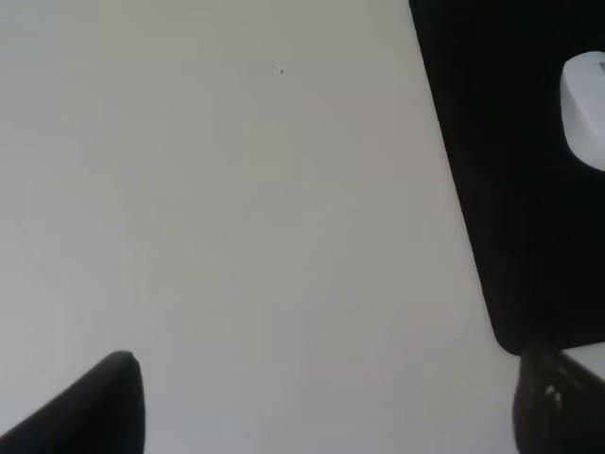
Q: The surface at column 372, row 41 vs the surface at column 265, row 287: is the first one nearer the camera?
Options: Yes | No
A: No
Q: The surface at column 274, row 98 vs the surface at column 140, row 364: is the first one nearer the camera?
Options: No | Yes
A: No
Q: Estimate how far from the lens the mouse located at column 586, row 104 is.
Options: 16.2 inches | 8.2 inches | 4.1 inches
A: 16.2 inches
Q: Find the depth of the surface at column 531, row 152.
Options: 23.3 inches | 32.8 inches | 16.6 inches
A: 16.6 inches
Q: How far are the mouse located at column 586, row 104 and the surface at column 372, row 41 from each other?
Options: 6.5 inches | 37.3 inches | 11.6 inches | 20.8 inches
A: 6.5 inches
Q: Let me know the depth of the surface at column 295, row 323.
Options: 68.6 inches | 15.1 inches | 32.2 inches
A: 15.1 inches
